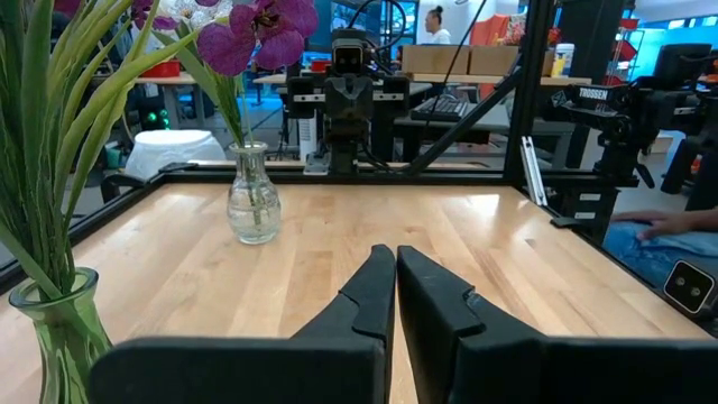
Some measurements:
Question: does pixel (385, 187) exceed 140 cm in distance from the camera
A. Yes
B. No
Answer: B.

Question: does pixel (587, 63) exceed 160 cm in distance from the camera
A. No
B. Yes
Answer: B.

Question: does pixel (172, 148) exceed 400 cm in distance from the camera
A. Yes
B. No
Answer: B.

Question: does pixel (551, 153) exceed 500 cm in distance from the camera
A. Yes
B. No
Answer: B.

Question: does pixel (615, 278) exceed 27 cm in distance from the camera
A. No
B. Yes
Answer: B.

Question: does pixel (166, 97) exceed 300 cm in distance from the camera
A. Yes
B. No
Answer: A.

